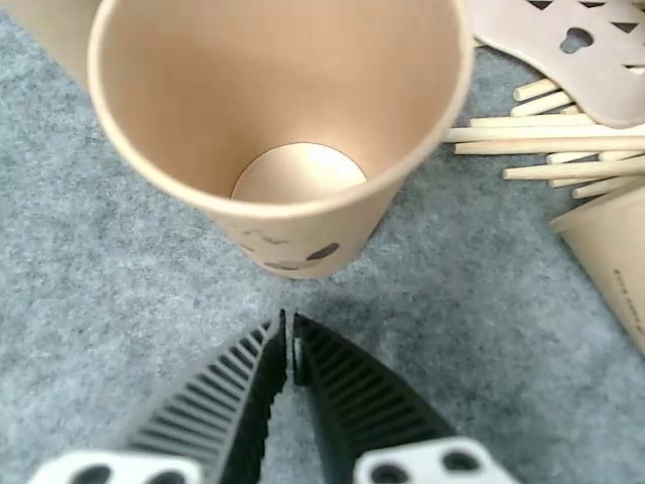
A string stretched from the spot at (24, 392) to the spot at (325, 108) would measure 6 inches.
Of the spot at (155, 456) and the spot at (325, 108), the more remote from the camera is the spot at (325, 108).
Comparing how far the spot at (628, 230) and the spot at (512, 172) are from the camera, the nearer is the spot at (628, 230).
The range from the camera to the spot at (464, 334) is 6 inches.
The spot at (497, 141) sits 7 inches from the camera.
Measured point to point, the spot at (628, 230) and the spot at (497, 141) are 2 inches apart.
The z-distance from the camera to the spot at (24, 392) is 7 inches.
